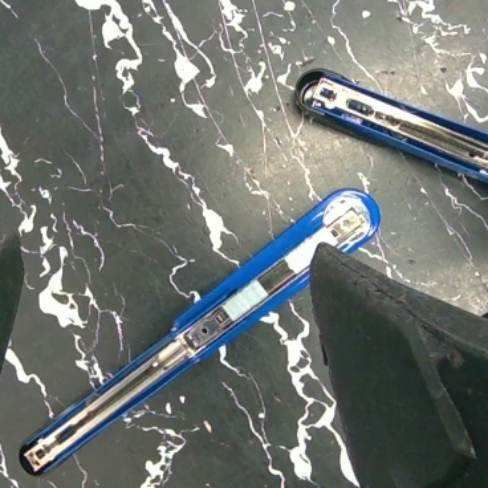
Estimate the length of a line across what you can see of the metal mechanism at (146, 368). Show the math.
True size ≈ 28.6 cm
Edges: (21, 463), (371, 201)
Size in the image = √((371 - 21)² + (463 - 201)²) = 437 px
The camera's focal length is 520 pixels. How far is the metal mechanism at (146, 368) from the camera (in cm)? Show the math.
Depth = focal length · true size / size in the image = 520 · 28.6 / 437 = 34.0 cm
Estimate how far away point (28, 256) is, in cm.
37.9
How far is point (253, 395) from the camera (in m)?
0.34
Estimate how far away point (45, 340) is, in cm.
37.4
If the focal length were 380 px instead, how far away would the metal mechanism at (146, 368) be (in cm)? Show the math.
Depth = focal length · true size / size in the image = 380 · 28.6 / 437 = 24.9 cm
